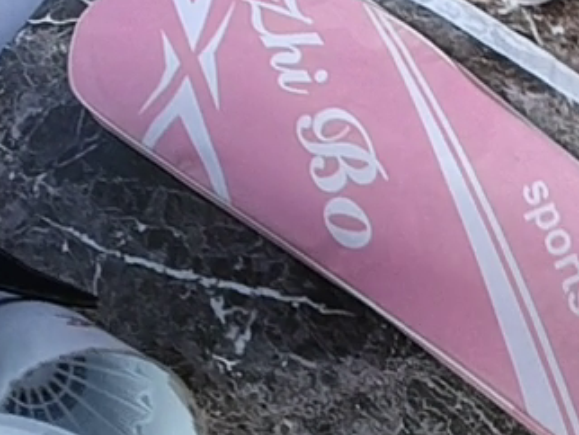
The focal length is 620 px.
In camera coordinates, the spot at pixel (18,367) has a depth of 7.3 in.
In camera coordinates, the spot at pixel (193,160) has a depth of 16.9 in.
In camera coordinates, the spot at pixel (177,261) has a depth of 15.9 in.
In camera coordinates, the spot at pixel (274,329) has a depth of 13.9 in.
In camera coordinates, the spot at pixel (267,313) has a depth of 14.2 in.
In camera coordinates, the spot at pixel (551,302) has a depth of 11.6 in.
